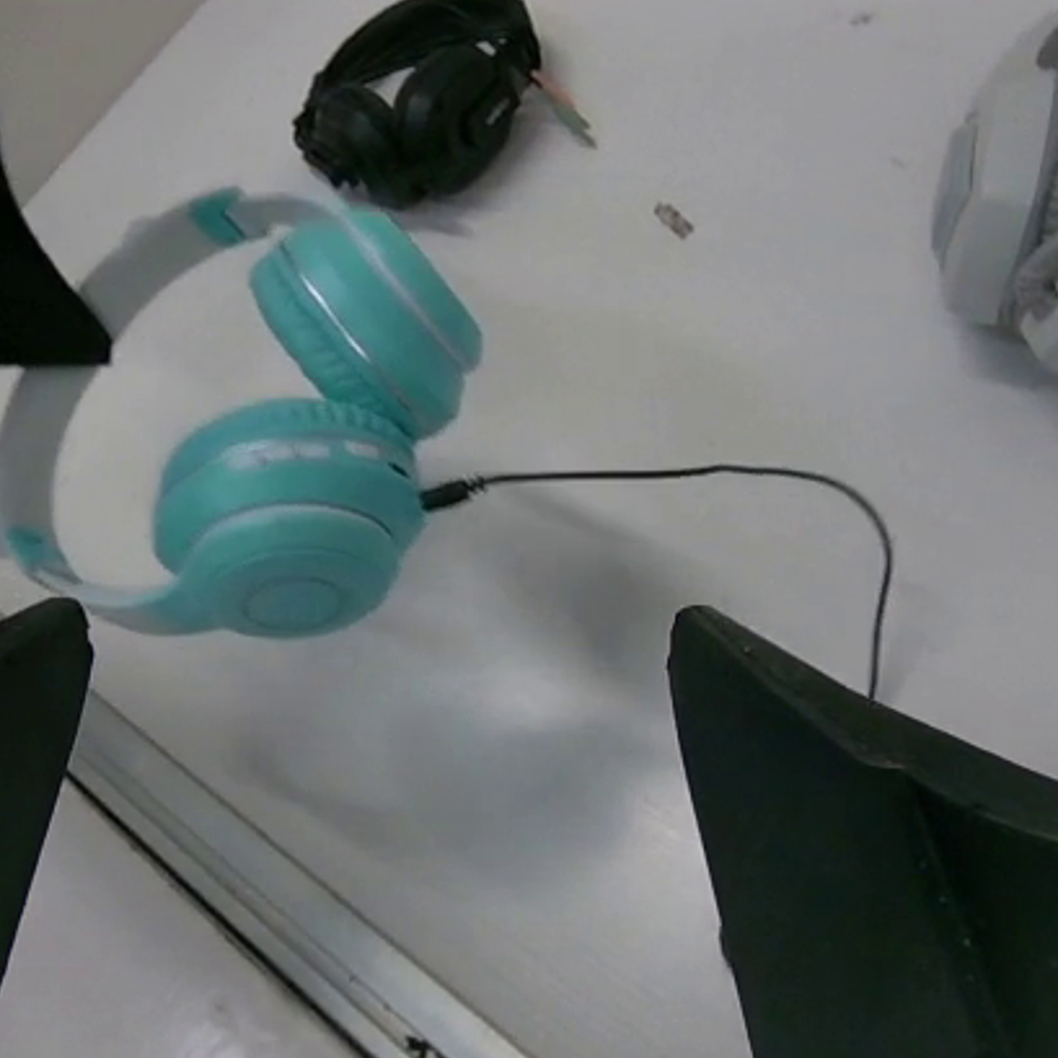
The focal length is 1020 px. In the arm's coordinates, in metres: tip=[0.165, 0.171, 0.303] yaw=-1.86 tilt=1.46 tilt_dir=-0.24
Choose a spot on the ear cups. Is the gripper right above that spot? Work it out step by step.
Ear cups: pixel (301, 490)
Spot straight below the gripper: (723, 942)
Gap right in the image: about -0.072 m
Gap up in the image: about 0.099 m
Image right, in the arm's axes = (cos(yaw), sin(yaw)) = (cos(-1.86), sin(-1.86)) = (-0.285, -0.958)
Image up, in the arm's axes = (-sin(yaw), cos(yaw)) = (0.958, -0.285)
Move = gap right * image right + gap up * image up = -0.072 * (-0.285, -0.958) + 0.099 * (0.958, -0.285) = (0.115, 0.041) m
Target = tip + move = (0.165, 0.171) + (0.115, 0.041) = (0.280, 0.212) m
Distance to move = sqrt(0.115^2 + 0.041^2) = 0.122 m
Lined up (within 0.02 m)? 0.122 >= 0.02, so no
